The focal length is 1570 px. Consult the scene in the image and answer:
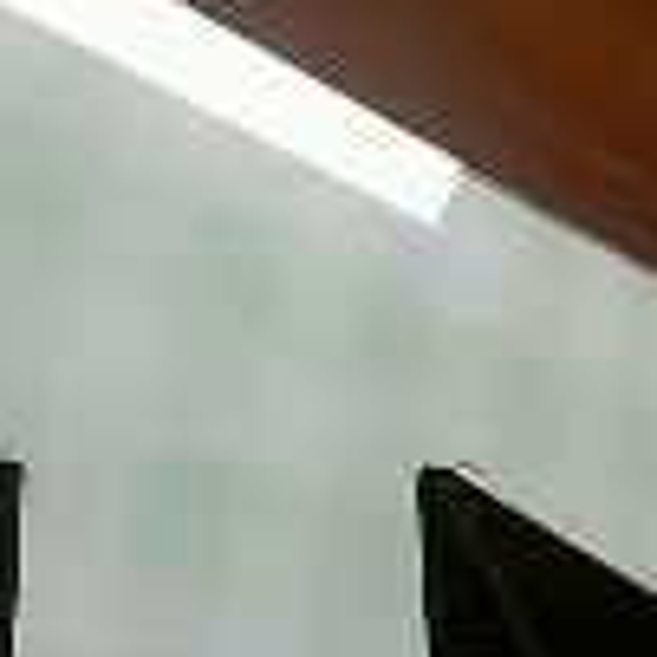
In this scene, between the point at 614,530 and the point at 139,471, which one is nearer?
the point at 139,471

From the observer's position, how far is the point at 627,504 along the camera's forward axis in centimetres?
62.1

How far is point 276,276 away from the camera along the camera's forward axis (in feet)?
1.636

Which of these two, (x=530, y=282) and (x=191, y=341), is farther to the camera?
(x=530, y=282)

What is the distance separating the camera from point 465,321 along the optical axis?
0.563 metres

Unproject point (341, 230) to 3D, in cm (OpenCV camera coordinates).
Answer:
(0.4, -3.3, 52.3)

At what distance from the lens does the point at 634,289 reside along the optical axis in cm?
64.4

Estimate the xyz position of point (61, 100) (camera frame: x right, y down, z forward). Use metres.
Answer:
(-0.077, -0.066, 0.446)

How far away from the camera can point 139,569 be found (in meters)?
0.446

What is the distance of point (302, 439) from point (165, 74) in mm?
122

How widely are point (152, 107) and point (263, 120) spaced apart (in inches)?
1.83

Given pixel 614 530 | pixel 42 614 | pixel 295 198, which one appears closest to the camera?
pixel 42 614

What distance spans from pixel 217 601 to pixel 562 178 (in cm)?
24.0

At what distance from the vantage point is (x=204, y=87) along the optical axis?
48.8cm

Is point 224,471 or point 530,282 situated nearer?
point 224,471

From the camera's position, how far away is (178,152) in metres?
0.476

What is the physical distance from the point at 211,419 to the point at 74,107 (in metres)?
0.102

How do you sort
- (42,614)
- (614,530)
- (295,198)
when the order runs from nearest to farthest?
(42,614), (295,198), (614,530)

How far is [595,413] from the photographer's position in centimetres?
61.2

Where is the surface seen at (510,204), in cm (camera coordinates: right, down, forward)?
(6.8, -4.7, 59.3)

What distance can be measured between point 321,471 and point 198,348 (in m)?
0.062

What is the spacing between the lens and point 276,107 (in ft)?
1.674

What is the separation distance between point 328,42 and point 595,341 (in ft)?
0.561
